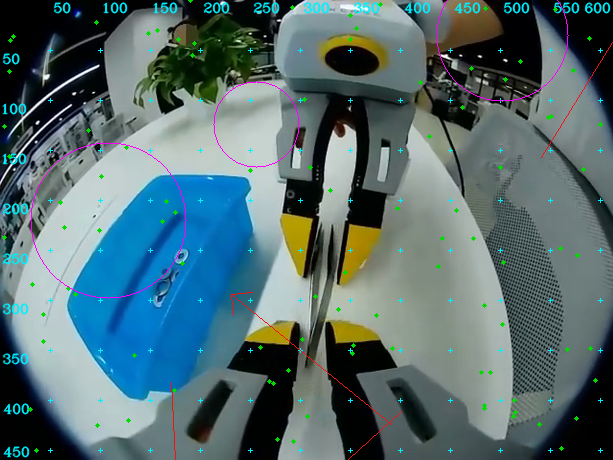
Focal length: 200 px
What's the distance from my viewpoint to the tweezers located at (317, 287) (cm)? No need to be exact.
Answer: 14 centimetres
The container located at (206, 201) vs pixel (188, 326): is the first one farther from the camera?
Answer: yes
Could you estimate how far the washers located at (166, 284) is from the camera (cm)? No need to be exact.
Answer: 13 centimetres
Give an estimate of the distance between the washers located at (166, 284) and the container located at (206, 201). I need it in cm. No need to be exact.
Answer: 8 centimetres
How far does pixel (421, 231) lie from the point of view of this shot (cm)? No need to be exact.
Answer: 18 centimetres
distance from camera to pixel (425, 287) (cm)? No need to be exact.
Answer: 14 centimetres
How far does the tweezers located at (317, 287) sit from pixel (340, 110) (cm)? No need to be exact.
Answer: 12 centimetres
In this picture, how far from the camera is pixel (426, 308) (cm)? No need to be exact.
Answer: 13 centimetres
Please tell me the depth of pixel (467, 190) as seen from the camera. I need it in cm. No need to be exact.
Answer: 24 centimetres
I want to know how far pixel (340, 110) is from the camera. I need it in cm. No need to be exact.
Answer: 12 centimetres
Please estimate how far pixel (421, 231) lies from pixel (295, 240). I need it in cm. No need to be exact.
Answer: 13 centimetres
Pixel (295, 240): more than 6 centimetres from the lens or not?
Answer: yes
